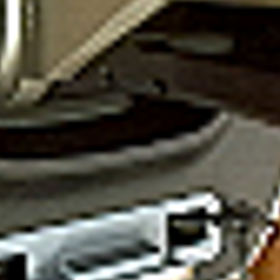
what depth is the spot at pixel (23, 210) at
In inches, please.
15.7 in.
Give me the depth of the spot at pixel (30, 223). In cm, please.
40.4 cm.
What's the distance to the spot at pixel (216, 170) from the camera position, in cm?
48.8 cm.
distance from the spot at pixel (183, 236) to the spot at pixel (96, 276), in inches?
3.6 in.
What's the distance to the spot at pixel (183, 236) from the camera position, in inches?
18.9 in.
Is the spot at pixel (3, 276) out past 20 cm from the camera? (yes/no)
Yes.
